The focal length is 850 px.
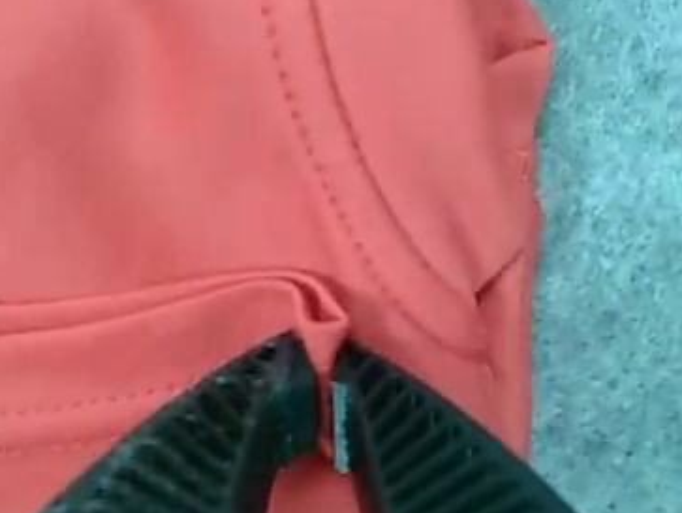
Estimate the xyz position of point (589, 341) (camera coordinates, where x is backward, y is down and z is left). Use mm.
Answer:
(-147, 15, -43)

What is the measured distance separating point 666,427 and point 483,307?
42 millimetres

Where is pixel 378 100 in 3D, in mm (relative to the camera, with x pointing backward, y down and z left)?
(-129, -24, -6)

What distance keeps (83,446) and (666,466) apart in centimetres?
10.0

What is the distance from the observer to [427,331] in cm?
13.4

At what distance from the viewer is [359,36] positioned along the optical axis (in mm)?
128

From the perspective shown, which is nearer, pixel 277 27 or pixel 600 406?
pixel 277 27

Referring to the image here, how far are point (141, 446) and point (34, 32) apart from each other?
65 millimetres

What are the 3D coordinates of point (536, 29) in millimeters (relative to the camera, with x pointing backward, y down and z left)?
(-133, -36, -31)

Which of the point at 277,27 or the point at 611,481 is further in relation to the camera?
the point at 611,481

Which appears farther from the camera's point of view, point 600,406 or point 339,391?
point 600,406

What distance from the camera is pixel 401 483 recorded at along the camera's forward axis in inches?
3.96

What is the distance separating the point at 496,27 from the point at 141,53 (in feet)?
0.180

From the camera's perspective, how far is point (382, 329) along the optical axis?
0.135 meters

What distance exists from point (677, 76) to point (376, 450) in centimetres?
8.3

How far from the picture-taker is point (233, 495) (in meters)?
0.099

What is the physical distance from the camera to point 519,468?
101 mm

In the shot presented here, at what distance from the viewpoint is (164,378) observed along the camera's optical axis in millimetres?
139

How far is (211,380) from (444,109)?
5.3cm

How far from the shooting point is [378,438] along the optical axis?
109 millimetres

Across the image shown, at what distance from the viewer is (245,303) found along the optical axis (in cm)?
13.5
